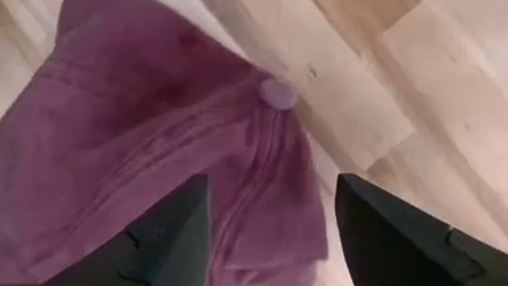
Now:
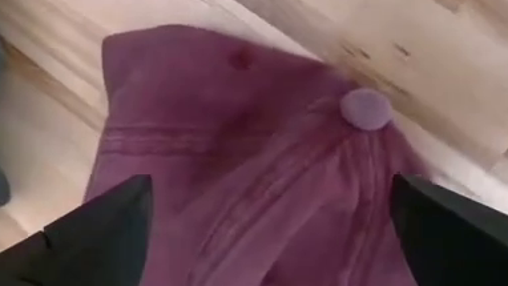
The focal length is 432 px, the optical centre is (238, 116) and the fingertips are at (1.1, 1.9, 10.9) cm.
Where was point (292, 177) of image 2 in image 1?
[208, 128]
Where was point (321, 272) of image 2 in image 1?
[212, 205]
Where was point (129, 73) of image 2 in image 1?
[89, 17]
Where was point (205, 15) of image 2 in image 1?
out of view
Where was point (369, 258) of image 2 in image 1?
[249, 204]
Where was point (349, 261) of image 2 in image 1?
[235, 203]
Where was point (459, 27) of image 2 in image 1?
[358, 65]
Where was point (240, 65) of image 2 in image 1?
[185, 44]
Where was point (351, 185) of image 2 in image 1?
[252, 146]
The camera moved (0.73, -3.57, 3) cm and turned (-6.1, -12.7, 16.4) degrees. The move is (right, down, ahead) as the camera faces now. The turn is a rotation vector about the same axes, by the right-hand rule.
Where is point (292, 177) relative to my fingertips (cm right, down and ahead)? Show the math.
Same point in image 1: (208, 128)
Lens distortion: small
Corrected for the turn = (208, 128) rotated by (6.1, 12.7, -16.4) degrees = (301, 77)
Shift in y = 77 - 177 = -100 px
Pixels from centre = 77 - 116 = -39 px
Depth = (focal length * move down - pixels from centre * move ahead) / shift = (432 * (-3.57) - (-39) * 3) / (-100) = (-1542.24 - (-117)) / (-100) = -1425.24 / (-100) = 14.3 cm
Right of the camera = (x - centre x) * depth / focal length = (292 - 238) * 14.3 / 432 = 1.8 cm
Down from the camera = (y - centre y) * depth / focal length = (177 - 116) * 14.3 / 432 = 2.0 cm
From the fingertips = (right, down, depth) - fingertips = (1.8, 2.0, 14.3) - (1.1, 1.9, 10.9) = (0.7, 0.1, 3.4) cm
Between the fingers? no
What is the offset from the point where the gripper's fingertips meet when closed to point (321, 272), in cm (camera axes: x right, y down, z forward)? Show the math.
Same point in image 1: (212, 205)
Lens distortion: small
Corrected for the turn = (212, 205) rotated by (6.1, 12.7, -16.4) degrees = (327, 149)
Shift in y = 149 - 272 = -123 px
Pixels from centre = 149 - 116 = 33 px
Depth = (focal length * move down - pixels from centre * move ahead) / shift = (432 * (-3.57) - 33 * 3) / (-123) = (-1542.24 - 99) / (-123) = -1641.24 / (-123) = 13.3 cm
Right of the camera = (x - centre x) * depth / focal length = (321 - 238) * 13.3 / 432 = 2.6 cm
Down from the camera = (y - centre y) * depth / focal length = (272 - 116) * 13.3 / 432 = 4.8 cm
From the fingertips = (right, down, depth) - fingertips = (2.6, 4.8, 13.3) - (1.1, 1.9, 10.9) = (1.5, 2.9, 2.4) cm
Between the fingers? no
